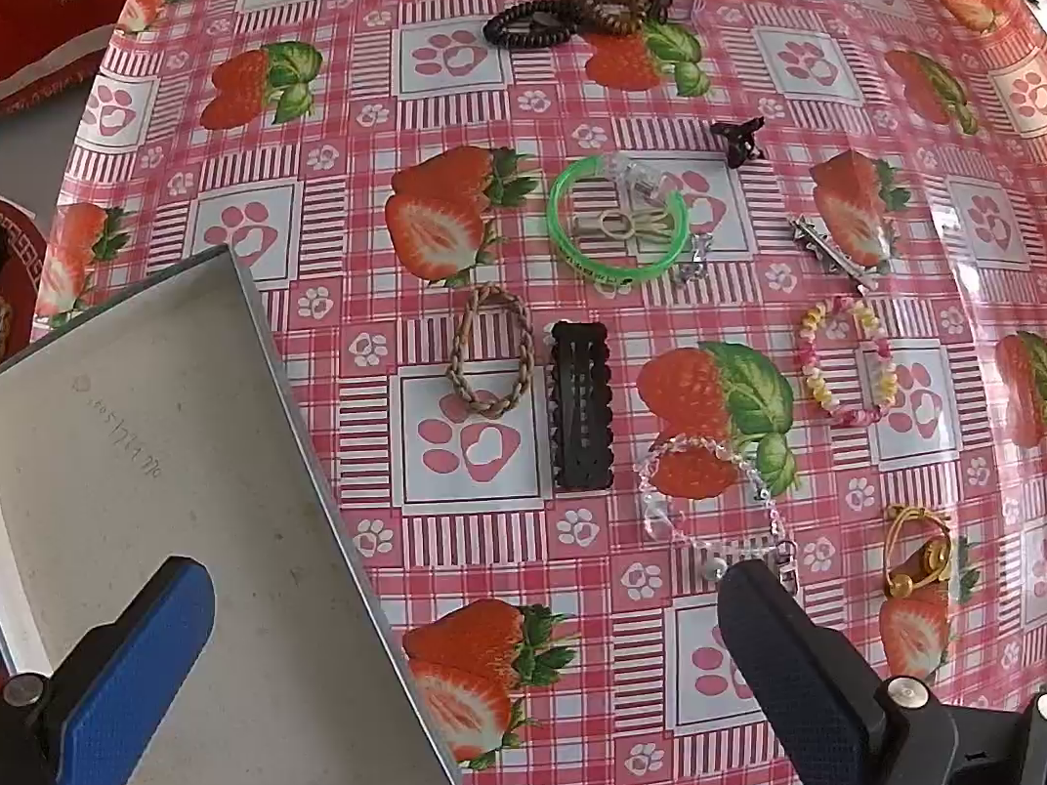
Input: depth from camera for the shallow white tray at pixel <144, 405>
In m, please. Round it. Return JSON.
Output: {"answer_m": 0.30}
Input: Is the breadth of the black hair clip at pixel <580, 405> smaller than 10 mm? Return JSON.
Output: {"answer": false}
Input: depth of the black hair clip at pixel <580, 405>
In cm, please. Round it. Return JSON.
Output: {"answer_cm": 29}
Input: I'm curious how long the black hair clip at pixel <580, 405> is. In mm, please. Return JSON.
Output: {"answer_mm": 82}
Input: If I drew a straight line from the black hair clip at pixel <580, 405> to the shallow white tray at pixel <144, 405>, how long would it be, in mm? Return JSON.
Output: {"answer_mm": 234}
